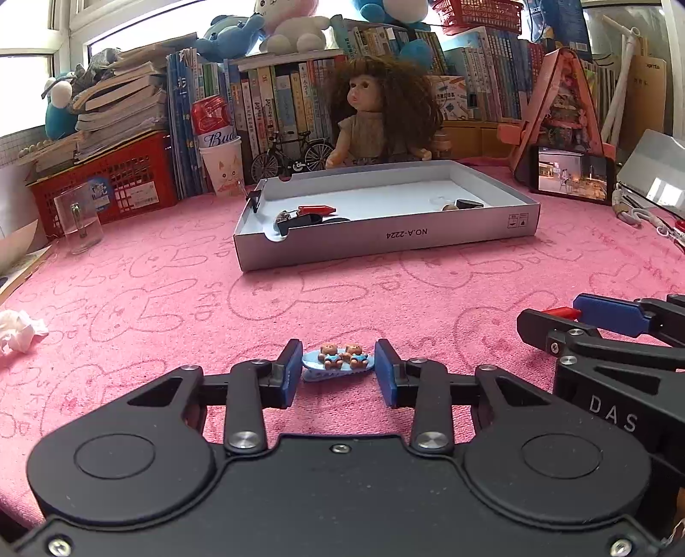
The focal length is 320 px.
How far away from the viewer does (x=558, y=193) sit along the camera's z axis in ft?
1.337

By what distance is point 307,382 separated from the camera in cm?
16.3

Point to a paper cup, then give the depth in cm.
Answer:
(224, 169), 50.8 cm

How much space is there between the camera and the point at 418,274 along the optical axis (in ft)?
0.815

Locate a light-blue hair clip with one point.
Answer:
(337,363)

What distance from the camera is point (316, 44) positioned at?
0.520m

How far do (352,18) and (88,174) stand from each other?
0.645m

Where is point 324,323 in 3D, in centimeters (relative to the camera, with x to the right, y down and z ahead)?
(-1.1, 3.5, 20.8)

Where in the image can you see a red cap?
[315,210]

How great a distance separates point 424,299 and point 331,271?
0.082 m

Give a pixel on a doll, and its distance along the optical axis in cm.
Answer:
[377,115], 49.0 cm

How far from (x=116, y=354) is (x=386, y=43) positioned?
705 millimetres

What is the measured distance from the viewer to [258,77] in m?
0.525

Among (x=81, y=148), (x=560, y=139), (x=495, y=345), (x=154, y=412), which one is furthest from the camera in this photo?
(x=81, y=148)

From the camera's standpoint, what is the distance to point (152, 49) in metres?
0.439

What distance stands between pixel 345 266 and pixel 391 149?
1.047 ft

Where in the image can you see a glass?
(79, 223)

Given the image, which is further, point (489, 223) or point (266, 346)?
point (489, 223)

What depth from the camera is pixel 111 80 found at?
411 mm

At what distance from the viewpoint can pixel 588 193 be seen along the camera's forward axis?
38.5 cm

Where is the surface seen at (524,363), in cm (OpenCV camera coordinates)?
(10.6, 5.4, 15.7)

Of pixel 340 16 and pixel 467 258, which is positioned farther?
pixel 340 16

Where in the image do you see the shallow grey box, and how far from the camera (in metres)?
(385, 239), 0.276 metres
